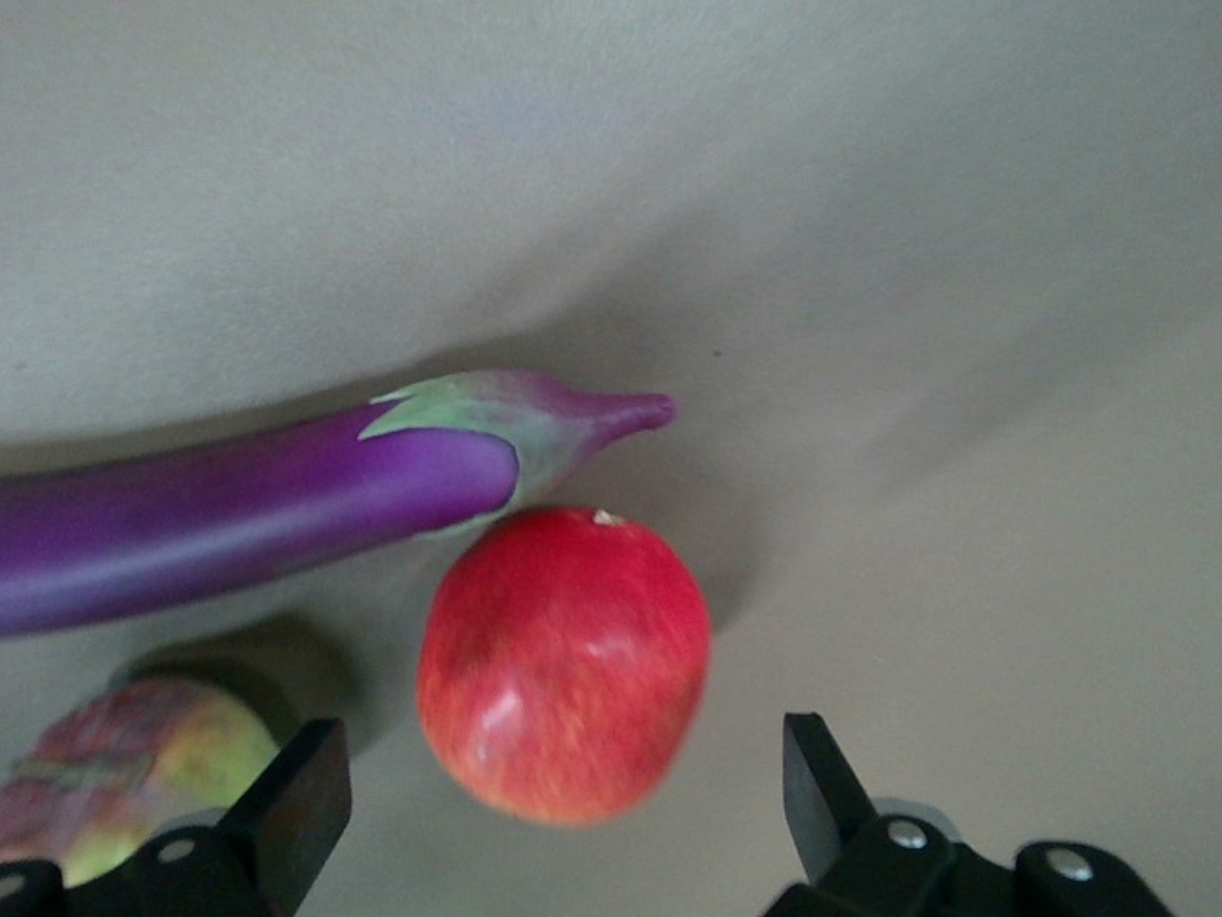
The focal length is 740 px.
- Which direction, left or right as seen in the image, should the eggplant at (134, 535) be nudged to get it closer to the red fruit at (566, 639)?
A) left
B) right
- B
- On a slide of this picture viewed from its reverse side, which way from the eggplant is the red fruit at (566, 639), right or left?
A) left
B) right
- A
